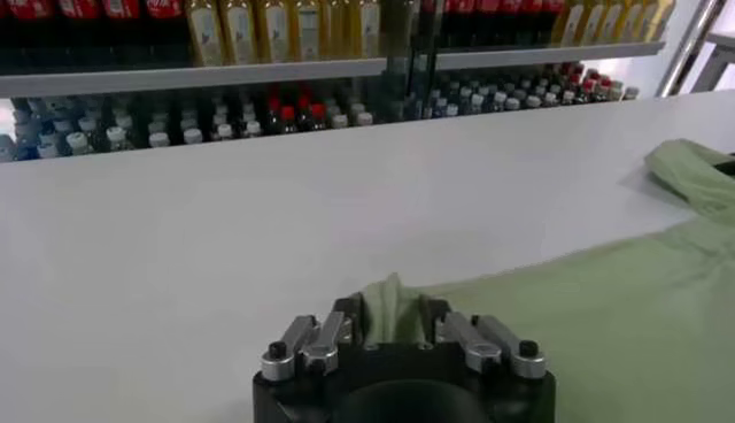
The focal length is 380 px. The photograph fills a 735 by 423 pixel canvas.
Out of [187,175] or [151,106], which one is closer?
[187,175]

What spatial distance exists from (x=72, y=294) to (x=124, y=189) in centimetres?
11.7

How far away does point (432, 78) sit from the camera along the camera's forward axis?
2.966 feet

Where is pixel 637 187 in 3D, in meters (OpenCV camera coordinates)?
(0.265, -0.029, 0.368)

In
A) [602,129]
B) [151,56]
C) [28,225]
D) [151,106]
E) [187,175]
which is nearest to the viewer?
[28,225]

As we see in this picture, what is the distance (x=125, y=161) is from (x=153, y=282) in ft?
0.564

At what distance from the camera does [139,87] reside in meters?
0.780

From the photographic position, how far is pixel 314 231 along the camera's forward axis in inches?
11.49

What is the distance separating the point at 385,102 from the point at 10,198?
0.827 meters

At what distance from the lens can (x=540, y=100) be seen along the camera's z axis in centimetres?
120.2

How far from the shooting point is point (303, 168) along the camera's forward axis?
0.364 metres

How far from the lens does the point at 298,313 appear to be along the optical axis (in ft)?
0.758

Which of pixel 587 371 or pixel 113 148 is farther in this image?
pixel 113 148

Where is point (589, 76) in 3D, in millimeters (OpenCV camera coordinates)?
(778, -494, 1318)

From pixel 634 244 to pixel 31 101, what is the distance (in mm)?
1234

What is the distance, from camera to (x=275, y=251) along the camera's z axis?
27.2cm

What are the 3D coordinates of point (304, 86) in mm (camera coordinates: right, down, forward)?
(-177, -367, 1063)

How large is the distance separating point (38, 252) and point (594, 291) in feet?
1.254

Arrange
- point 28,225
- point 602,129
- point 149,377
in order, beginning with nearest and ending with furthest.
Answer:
point 149,377 < point 28,225 < point 602,129

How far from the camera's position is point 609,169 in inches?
15.52

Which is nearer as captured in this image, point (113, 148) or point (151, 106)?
point (113, 148)

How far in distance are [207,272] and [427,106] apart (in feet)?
2.669

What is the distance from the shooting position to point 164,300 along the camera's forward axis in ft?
0.766
